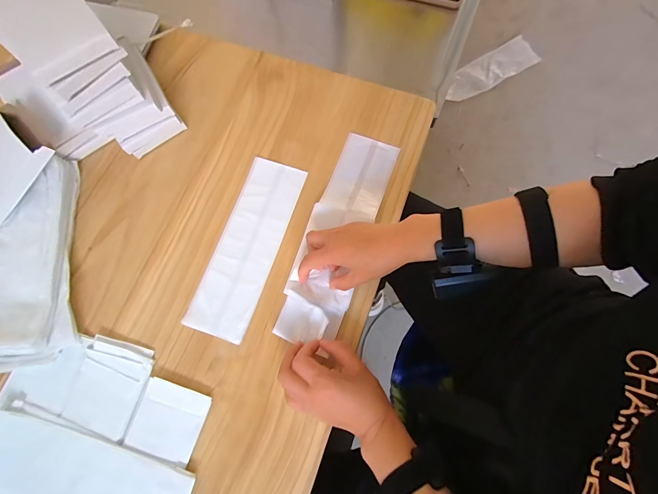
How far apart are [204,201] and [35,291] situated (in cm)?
23.4

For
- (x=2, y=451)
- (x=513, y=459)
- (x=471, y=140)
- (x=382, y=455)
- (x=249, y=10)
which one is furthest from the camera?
(x=471, y=140)

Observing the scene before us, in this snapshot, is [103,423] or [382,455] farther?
[103,423]

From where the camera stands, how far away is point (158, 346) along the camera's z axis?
15.90 inches

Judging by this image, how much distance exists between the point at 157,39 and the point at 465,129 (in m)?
0.950

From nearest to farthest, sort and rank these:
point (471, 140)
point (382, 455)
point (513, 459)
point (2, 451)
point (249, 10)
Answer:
point (513, 459) < point (382, 455) < point (2, 451) < point (249, 10) < point (471, 140)

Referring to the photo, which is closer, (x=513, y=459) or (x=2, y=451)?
(x=513, y=459)

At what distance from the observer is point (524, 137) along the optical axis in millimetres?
1093

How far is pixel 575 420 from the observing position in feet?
0.859

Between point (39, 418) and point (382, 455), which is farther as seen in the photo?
point (39, 418)

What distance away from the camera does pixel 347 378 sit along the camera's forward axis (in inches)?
13.25

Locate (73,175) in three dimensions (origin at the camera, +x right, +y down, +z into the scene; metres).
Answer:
(-0.368, -0.103, 0.457)

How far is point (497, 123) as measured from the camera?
3.611 feet

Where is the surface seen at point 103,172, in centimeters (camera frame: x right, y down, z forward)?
(-33.2, -11.0, 46.7)

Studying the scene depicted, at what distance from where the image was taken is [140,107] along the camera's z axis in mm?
409

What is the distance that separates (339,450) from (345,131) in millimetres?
468

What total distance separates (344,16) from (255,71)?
1.007 ft

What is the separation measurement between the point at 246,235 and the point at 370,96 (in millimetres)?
287

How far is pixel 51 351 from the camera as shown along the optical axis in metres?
0.390

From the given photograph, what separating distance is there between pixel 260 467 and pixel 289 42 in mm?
795

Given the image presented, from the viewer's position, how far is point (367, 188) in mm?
451

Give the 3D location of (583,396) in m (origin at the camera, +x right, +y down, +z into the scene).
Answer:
(0.218, 0.128, 0.272)

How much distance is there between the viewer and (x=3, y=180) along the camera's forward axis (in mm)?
428
